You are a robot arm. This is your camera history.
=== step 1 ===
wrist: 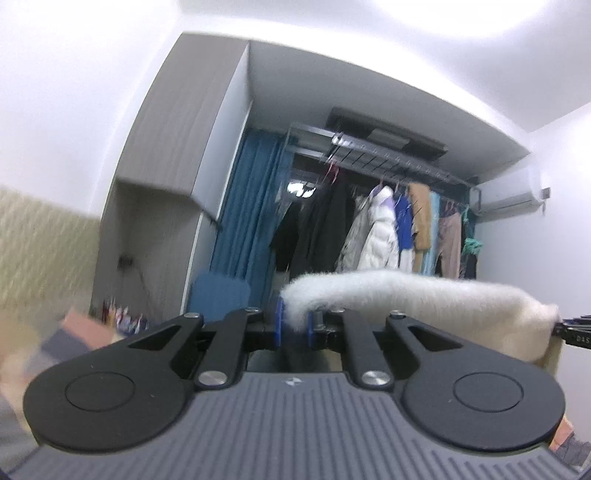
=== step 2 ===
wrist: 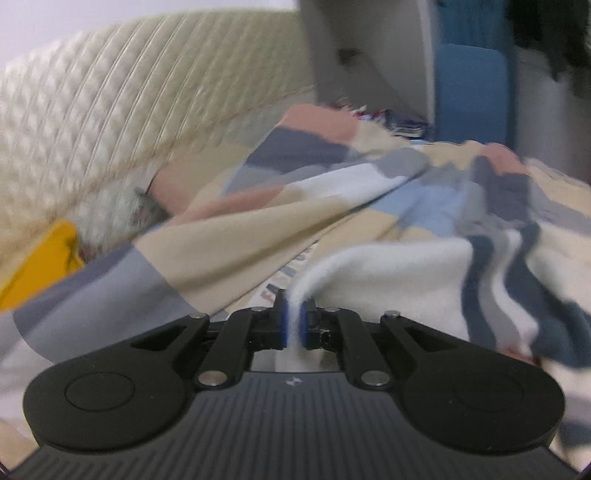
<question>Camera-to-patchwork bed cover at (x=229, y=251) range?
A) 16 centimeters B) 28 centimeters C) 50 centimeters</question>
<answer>B) 28 centimeters</answer>
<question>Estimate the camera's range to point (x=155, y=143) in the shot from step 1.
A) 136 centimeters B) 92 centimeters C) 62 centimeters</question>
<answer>A) 136 centimeters</answer>
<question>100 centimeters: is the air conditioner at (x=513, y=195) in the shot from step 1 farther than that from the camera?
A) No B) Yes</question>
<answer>B) Yes</answer>
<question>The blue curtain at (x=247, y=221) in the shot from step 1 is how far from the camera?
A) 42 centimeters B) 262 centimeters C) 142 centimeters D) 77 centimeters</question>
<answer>B) 262 centimeters</answer>
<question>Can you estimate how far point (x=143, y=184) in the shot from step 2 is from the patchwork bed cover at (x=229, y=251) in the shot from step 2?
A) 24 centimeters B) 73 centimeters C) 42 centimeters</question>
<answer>C) 42 centimeters</answer>
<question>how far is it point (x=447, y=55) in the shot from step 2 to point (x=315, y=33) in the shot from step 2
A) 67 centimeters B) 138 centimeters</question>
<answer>A) 67 centimeters</answer>
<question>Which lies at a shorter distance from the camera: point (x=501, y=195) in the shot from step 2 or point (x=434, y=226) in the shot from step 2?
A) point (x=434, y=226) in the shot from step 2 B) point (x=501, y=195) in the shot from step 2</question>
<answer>A) point (x=434, y=226) in the shot from step 2</answer>
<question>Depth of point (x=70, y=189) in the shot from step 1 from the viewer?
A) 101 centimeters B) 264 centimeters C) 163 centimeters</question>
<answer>A) 101 centimeters</answer>
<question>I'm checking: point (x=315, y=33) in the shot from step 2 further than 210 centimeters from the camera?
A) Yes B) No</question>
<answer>B) No</answer>
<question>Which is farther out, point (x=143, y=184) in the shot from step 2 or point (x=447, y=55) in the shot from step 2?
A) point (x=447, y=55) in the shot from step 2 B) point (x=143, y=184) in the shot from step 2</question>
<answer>A) point (x=447, y=55) in the shot from step 2</answer>
